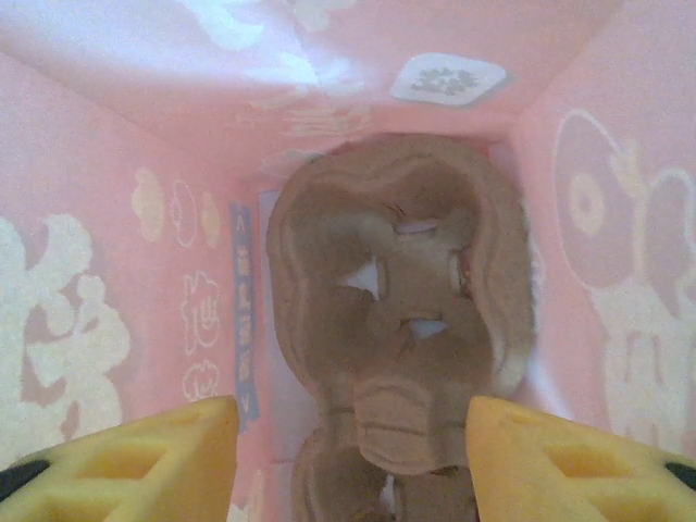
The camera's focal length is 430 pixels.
The surface at [186, 492] sits sixty-six millimetres from the camera.
The z-distance from the camera to the surface at [98, 492] is fifty-eight millimetres.
The estimated depth of the surface at [120, 446] from the camera is seventy millimetres.
